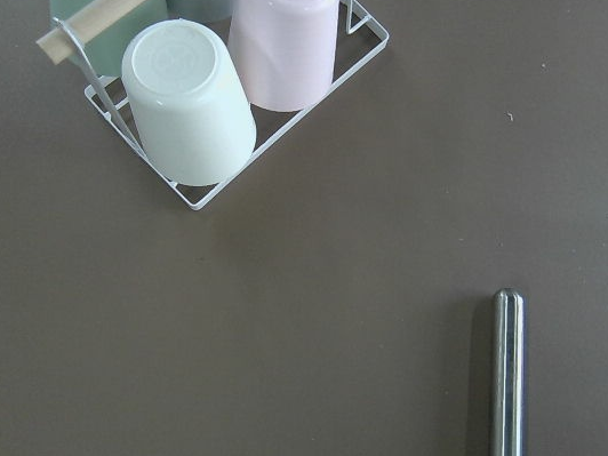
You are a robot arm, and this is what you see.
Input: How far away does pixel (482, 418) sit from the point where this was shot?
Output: 41.5 centimetres
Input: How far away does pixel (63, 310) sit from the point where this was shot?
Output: 40.8 centimetres
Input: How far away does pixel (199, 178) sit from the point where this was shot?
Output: 34.0 centimetres
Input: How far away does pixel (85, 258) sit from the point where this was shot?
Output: 41.7 centimetres
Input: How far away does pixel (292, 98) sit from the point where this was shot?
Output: 35.0 centimetres
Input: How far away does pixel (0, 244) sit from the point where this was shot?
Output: 41.4 centimetres
